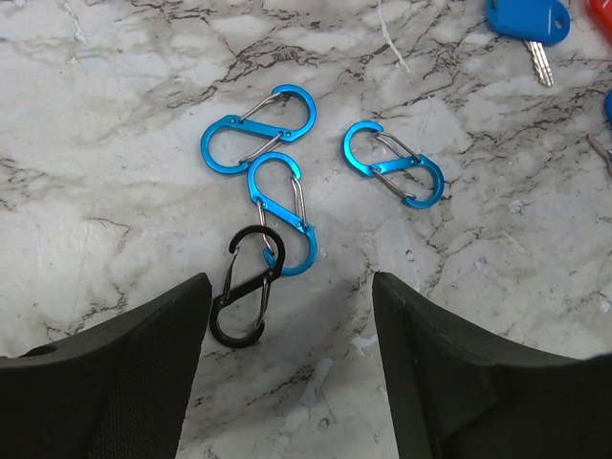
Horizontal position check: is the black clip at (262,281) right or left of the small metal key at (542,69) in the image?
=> left
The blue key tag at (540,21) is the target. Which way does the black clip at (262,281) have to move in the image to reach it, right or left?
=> right
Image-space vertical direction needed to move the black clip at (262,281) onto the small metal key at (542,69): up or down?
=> up
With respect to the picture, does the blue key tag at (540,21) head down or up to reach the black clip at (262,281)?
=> down
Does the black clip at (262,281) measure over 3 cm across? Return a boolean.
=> false
